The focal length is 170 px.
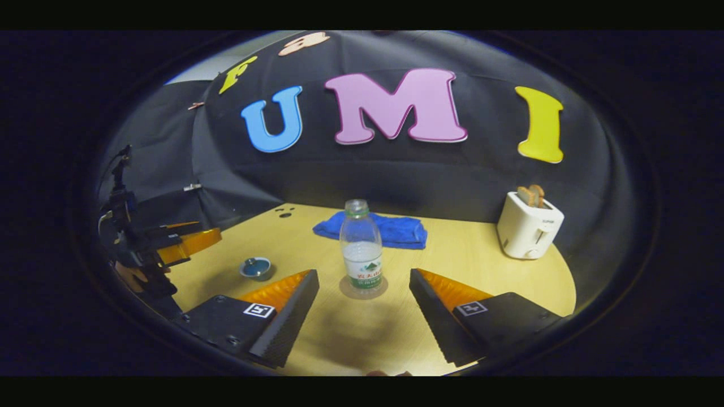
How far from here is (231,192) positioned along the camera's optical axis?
62.3 centimetres

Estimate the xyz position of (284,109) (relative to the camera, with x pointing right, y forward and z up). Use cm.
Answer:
(-26.5, 41.4, 41.5)

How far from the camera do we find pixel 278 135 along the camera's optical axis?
0.50m

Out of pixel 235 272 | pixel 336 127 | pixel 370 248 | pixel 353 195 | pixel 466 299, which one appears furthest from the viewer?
pixel 353 195

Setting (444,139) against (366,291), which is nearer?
(366,291)

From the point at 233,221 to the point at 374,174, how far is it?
0.79 m

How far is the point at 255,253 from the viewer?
44.1 cm

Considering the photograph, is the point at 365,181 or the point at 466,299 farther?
the point at 365,181

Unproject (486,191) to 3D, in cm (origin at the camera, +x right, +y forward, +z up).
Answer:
(38.8, 41.7, 9.1)

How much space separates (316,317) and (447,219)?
53.6cm

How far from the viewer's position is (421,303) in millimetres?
109

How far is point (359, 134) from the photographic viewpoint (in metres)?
0.45

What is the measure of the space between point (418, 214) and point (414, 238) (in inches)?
6.90

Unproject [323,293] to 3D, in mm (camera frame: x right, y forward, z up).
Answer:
(-78, 304, -174)

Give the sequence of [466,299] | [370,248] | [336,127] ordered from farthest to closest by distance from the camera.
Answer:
[336,127] > [370,248] > [466,299]

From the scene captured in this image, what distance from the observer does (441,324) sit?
7.2 centimetres

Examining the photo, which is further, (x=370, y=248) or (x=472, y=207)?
(x=472, y=207)

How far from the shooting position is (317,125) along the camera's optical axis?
1.496 ft

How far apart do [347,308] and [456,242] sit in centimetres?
35.9

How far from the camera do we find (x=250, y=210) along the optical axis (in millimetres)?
713

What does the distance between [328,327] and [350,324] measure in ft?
0.12

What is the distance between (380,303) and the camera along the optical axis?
27.4 cm

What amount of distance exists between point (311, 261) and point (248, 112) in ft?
2.26
